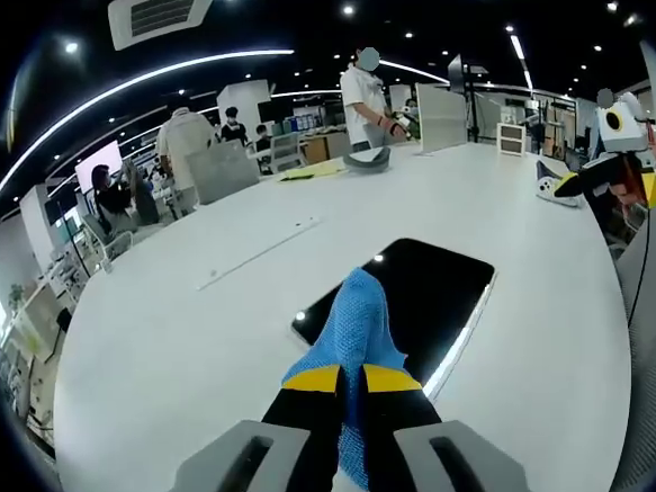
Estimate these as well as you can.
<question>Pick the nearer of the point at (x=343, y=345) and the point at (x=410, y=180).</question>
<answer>The closer one is the point at (x=343, y=345).</answer>
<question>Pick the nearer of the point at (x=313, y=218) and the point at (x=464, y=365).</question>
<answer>The closer one is the point at (x=464, y=365).</answer>
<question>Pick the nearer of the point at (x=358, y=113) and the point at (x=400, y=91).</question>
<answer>The closer one is the point at (x=358, y=113).</answer>
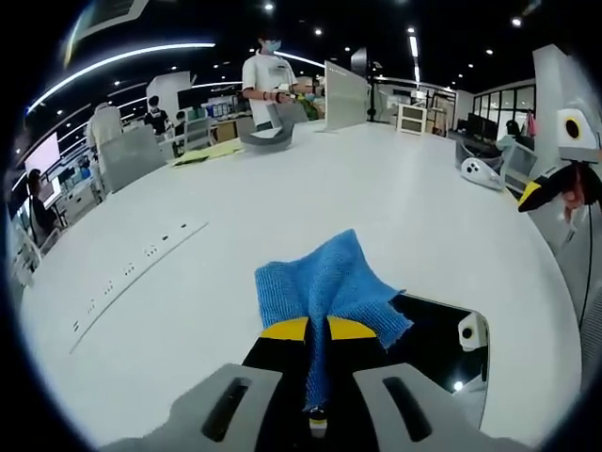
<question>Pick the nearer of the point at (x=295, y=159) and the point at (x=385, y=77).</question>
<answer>The closer one is the point at (x=295, y=159).</answer>
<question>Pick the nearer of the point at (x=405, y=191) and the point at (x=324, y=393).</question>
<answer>The closer one is the point at (x=324, y=393).</answer>
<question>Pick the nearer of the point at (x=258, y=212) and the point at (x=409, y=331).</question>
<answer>The closer one is the point at (x=409, y=331).</answer>
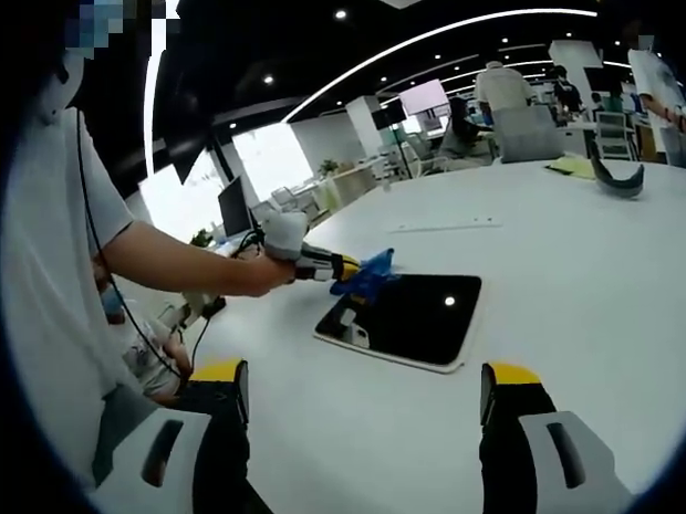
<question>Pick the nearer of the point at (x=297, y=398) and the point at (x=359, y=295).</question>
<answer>The closer one is the point at (x=297, y=398).</answer>
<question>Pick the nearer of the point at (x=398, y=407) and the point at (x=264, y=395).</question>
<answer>The closer one is the point at (x=398, y=407).</answer>
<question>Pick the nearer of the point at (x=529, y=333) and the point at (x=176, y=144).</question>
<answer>The closer one is the point at (x=529, y=333).</answer>
